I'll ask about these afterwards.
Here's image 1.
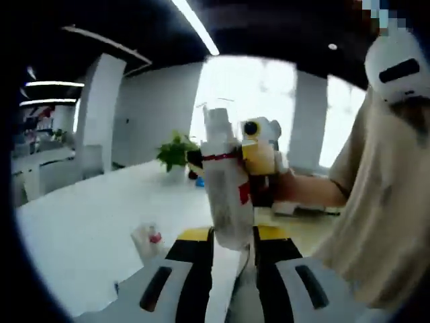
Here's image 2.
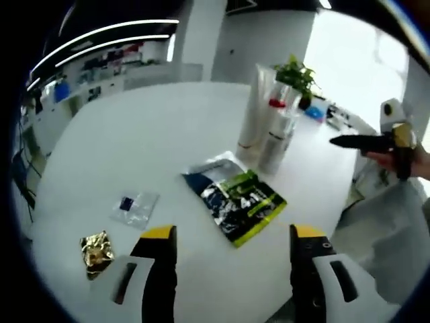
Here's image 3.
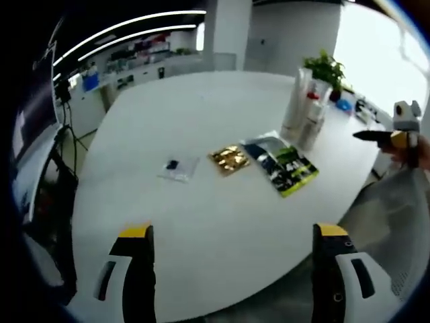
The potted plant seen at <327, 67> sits 64 centimeters from the camera.
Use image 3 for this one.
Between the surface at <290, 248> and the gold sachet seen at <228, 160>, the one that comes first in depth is the surface at <290, 248>.
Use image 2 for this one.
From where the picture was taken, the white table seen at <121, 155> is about 24 centimeters away.
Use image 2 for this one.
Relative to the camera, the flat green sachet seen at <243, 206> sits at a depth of 21 centimeters.
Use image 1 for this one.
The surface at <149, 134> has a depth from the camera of 248 centimeters.
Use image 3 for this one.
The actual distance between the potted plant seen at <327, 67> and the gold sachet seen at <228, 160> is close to 103 centimeters.
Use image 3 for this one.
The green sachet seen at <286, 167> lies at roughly 27 centimeters from the camera.
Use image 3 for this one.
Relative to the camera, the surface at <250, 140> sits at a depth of 32 centimeters.
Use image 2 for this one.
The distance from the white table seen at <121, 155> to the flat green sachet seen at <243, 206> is 27 centimeters.
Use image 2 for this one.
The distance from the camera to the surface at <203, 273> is 13 centimeters.
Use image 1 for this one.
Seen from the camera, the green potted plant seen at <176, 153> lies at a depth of 101 centimeters.
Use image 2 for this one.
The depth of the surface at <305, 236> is 8 centimeters.
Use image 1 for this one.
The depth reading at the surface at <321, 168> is 214 centimeters.
